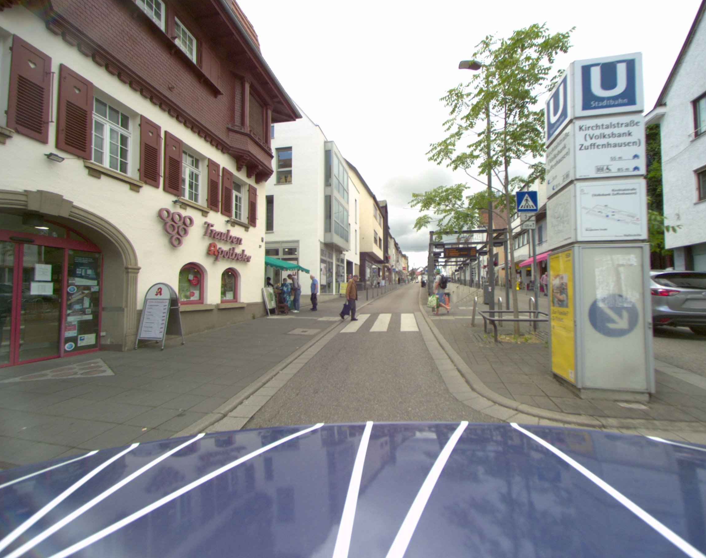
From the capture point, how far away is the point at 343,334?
337 inches

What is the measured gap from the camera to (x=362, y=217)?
32.5 meters

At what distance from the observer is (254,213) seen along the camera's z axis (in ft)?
35.7

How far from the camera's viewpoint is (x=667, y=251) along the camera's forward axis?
12.2 m

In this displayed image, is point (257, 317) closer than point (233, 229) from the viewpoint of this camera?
No

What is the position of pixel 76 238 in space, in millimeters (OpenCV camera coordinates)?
(-5394, -800, 5886)

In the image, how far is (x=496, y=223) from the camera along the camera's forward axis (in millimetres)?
39510

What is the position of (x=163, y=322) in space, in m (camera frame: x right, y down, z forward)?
(-3.99, 0.93, 6.22)

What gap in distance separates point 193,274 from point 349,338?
4.85 meters

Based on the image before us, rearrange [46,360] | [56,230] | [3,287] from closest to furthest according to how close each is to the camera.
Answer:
[3,287] < [56,230] < [46,360]

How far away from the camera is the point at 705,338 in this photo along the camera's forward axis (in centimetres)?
607

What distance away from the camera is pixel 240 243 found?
32.7ft

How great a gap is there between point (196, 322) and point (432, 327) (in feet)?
22.0

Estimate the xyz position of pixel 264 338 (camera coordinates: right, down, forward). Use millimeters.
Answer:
(-2461, 1672, 8107)

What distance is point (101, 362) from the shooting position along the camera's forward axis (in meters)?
5.94

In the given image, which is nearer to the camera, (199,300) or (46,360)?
(46,360)

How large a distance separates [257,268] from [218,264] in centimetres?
203

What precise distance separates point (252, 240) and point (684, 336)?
13.1 meters

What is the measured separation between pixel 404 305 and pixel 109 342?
38.9ft

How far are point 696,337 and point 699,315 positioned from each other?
1401mm

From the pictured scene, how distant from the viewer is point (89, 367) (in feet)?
18.3

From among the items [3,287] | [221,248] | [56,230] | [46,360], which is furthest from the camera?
[221,248]

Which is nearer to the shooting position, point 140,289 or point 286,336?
point 140,289
